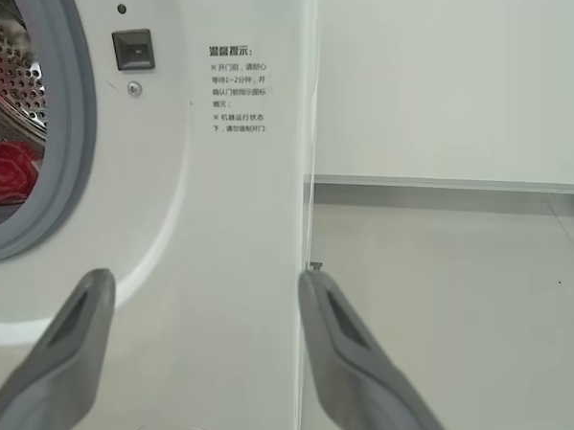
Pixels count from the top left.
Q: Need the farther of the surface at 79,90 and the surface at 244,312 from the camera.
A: the surface at 244,312
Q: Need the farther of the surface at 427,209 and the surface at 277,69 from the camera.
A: the surface at 427,209
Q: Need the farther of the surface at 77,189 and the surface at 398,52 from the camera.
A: the surface at 398,52
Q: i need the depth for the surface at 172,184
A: 0.283 metres
